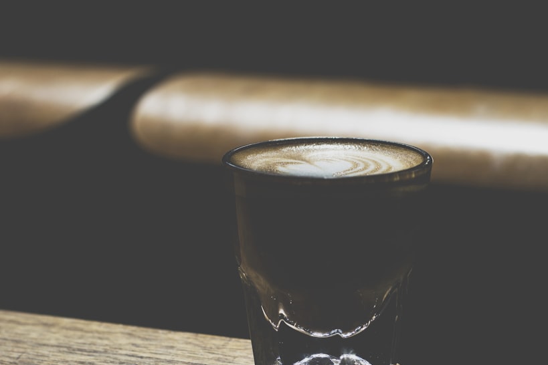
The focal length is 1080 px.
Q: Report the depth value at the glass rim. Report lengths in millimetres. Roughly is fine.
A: 389
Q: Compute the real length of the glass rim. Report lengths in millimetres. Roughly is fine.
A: 76
